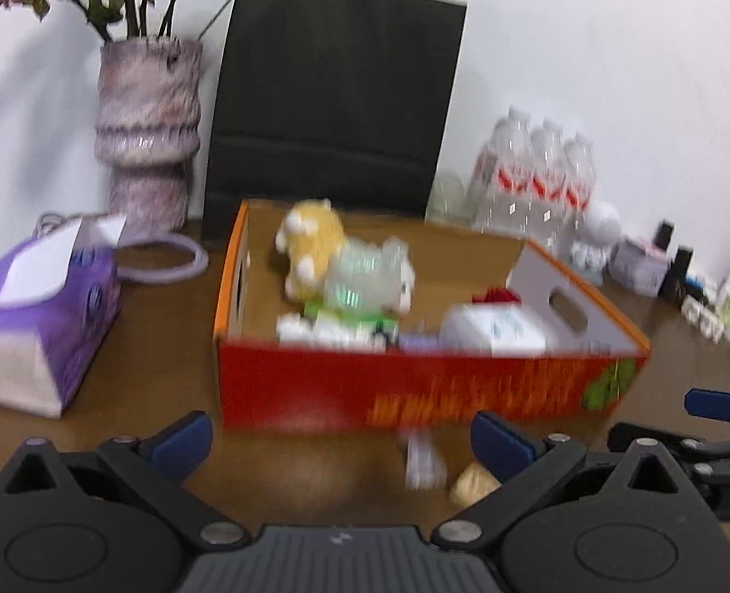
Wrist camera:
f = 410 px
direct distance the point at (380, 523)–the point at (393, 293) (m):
0.156
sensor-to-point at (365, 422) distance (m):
0.241
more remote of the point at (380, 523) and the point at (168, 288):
point at (168, 288)
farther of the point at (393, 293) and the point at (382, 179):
point at (382, 179)
